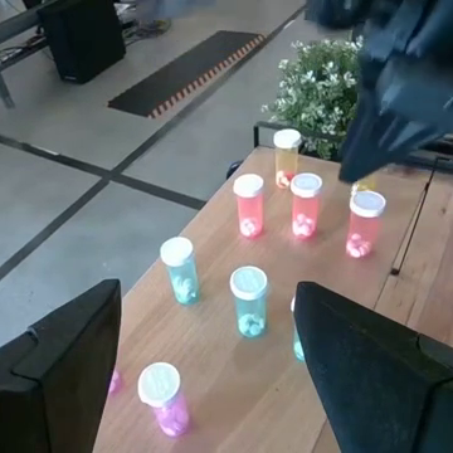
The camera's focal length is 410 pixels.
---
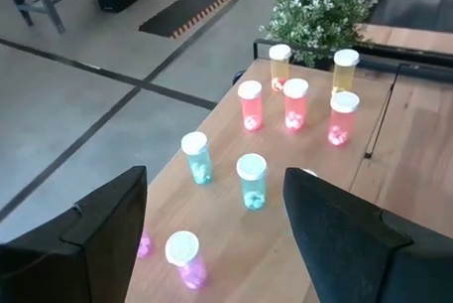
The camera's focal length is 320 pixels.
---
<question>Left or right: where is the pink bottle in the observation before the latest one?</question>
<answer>right</answer>
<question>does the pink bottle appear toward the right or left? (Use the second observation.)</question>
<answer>right</answer>
